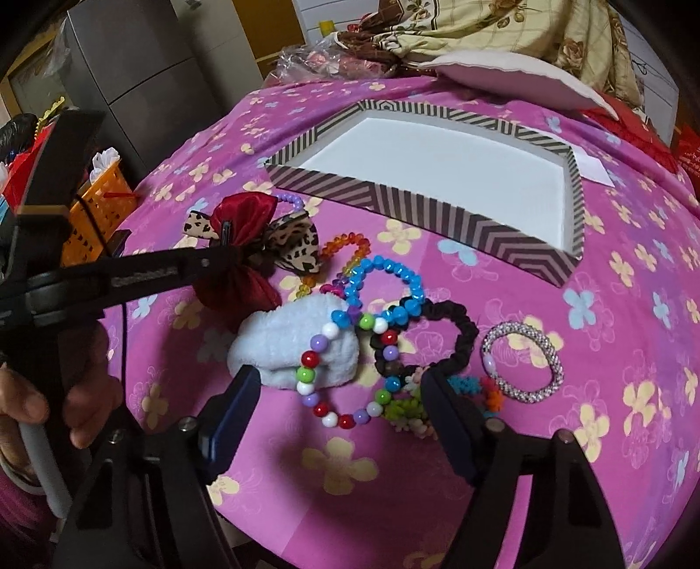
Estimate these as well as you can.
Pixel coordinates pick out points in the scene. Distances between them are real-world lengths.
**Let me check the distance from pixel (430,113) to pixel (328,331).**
362 mm

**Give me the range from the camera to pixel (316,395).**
142 mm

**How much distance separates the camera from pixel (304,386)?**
136 mm

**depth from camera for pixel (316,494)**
129 mm

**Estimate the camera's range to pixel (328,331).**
137 mm

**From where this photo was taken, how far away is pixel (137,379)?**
202 mm

